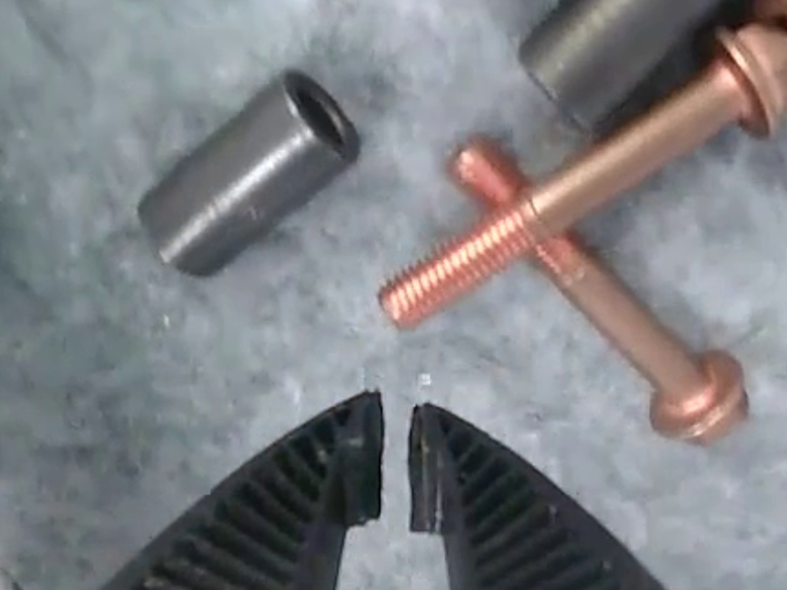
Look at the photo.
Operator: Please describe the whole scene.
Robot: Two copper-coloured bolts lie crossed on a mottled grey-blue surface, with dark grey metal cylinders nearby. The two black, ribbed fingers of a gripper reach in from the bottom edge.
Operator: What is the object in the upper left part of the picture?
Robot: It is a dark grey, hollow metal cylinder, like a sleeve or spacer.
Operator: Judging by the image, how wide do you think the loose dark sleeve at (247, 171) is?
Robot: 17 mm
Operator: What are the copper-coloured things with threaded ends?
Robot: Metal bolts
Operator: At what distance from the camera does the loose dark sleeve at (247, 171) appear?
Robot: 133 mm
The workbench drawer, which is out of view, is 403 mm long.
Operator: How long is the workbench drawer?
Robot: 403 mm
